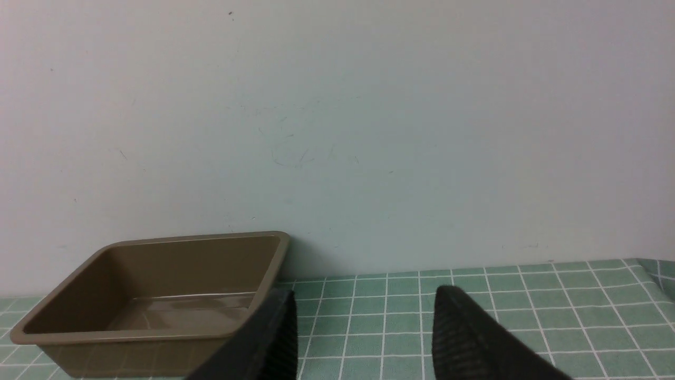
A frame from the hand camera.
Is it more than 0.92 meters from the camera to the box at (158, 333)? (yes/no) No.
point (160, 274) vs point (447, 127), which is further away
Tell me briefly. Looks like point (160, 274).
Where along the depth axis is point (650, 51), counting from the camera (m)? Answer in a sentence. The camera is 0.570 meters from point (650, 51).
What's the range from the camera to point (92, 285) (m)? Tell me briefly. About 0.693 meters.
